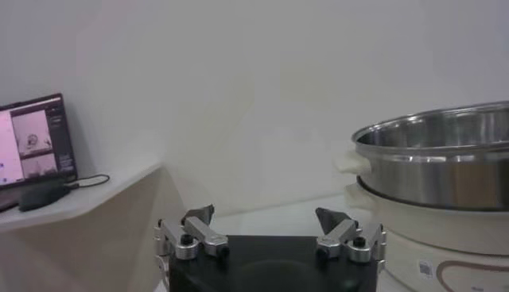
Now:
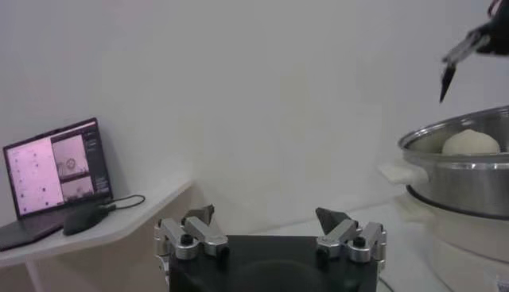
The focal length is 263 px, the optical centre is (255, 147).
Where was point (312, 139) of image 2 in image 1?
[280, 128]
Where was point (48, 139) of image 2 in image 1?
[8, 112]
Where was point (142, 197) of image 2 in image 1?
[107, 177]
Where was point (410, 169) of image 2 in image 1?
[358, 160]
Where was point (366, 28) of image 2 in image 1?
[337, 24]
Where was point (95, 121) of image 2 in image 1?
[60, 97]
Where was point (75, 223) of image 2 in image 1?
[34, 199]
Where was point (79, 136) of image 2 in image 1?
[43, 112]
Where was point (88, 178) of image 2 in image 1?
[51, 155]
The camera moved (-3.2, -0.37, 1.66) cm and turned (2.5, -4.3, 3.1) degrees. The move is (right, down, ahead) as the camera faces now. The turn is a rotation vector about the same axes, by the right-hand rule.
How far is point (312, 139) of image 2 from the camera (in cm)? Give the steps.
In image 1: (280, 128)
Lens distortion: small
Corrected for the turn = (280, 128) rotated by (-2.5, 4.3, -3.1) degrees = (299, 138)
Shift in x = 299 - 312 = -13 px
Pixels from centre = 299 - 255 = 44 px
Depth = (focal length · move right - pixels from centre · move ahead) / shift = (263 · (-3.2) - 44 · 1.66) / (-13) = (-841.6 - 73.04) / (-13) = -914.64 / (-13) = 70.4 cm
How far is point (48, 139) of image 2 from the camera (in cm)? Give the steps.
In image 1: (8, 112)
Lens distortion: small
Corrected for the turn = (8, 112) rotated by (-2.5, 4.3, -3.1) degrees = (42, 137)
Shift in x = 42 - 48 = -6 px, too small to triangulate
Depth ≈ 80.3 cm
